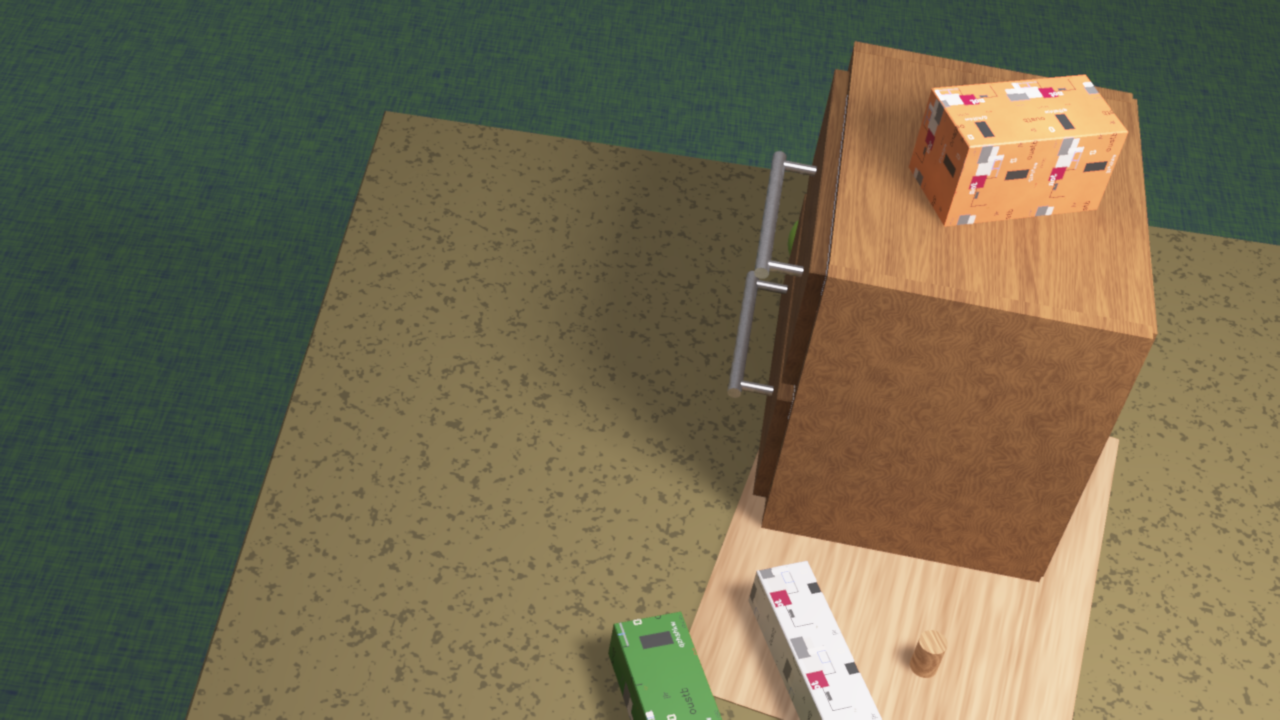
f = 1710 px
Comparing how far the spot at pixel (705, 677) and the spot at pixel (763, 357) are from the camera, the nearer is the spot at pixel (705, 677).
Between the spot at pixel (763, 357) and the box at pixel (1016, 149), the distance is 0.38 m.
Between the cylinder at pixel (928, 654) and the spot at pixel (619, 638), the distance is 0.23 m.
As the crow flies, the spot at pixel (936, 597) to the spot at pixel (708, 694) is 0.23 m.
